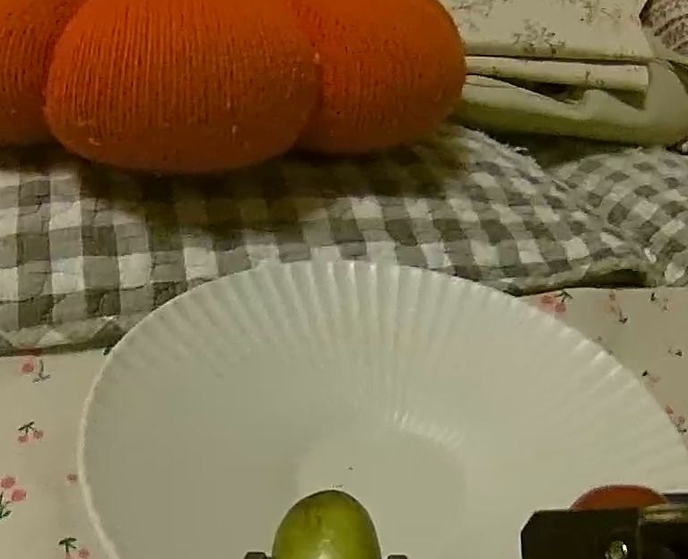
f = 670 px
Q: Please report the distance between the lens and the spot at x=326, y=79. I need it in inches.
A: 12.6in
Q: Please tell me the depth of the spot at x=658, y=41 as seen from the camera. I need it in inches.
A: 23.6in
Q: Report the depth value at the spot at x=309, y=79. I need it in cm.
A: 31.3cm
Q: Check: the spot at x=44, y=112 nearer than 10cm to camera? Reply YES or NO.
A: NO
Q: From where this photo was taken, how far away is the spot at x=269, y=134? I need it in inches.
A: 12.3in
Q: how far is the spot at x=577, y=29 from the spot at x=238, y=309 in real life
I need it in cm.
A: 43.5cm
